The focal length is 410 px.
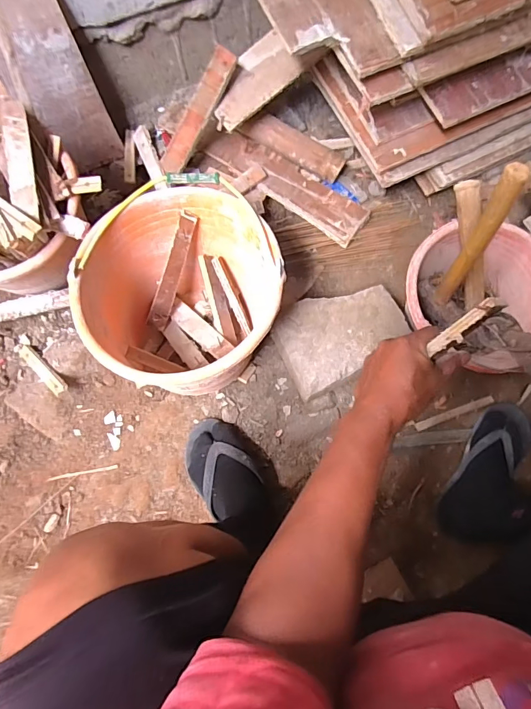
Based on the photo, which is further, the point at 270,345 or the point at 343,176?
the point at 343,176

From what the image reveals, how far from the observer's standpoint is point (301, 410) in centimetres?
77.1

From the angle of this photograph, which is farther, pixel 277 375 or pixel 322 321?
pixel 277 375

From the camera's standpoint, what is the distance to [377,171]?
2.568 feet

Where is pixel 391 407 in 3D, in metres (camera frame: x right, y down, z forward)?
(0.119, 0.050, 0.391)

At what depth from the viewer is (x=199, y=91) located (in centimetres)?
78.9

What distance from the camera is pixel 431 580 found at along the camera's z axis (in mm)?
720

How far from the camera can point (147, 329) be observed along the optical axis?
0.757 meters

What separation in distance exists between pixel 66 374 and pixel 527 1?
3.105 feet

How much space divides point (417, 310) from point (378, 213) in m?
0.326

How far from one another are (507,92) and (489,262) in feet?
0.971

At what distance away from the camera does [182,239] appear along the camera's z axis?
0.680m

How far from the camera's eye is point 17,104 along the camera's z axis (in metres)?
0.582

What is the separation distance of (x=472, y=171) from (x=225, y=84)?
522 millimetres

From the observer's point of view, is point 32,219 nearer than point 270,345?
Yes

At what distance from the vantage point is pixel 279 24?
64.1 centimetres

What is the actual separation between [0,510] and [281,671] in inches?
25.46

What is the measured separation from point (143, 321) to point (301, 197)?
1.340ft

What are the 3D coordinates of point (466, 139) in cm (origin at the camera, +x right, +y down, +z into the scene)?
(39.0, -41.7, 80.3)

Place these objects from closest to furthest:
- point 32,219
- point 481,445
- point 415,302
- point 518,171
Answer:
point 518,171
point 32,219
point 415,302
point 481,445

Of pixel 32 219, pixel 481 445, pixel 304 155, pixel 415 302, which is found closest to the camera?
pixel 32 219

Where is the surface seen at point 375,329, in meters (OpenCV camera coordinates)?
(0.186, -0.043, 0.700)

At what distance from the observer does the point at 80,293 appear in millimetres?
552
